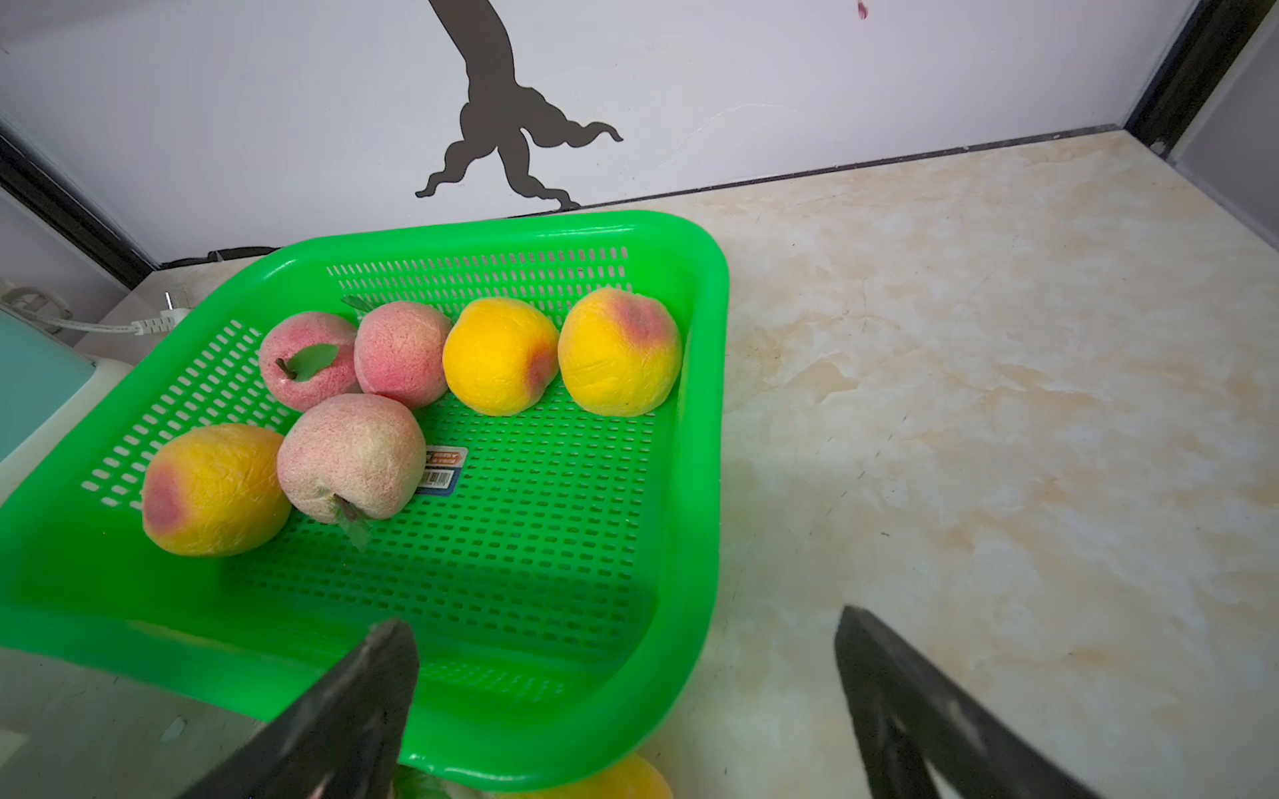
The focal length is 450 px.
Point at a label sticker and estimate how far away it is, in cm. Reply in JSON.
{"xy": [446, 459], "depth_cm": 31.9}
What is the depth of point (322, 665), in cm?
17.1
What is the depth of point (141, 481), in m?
0.274
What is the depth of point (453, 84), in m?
0.458
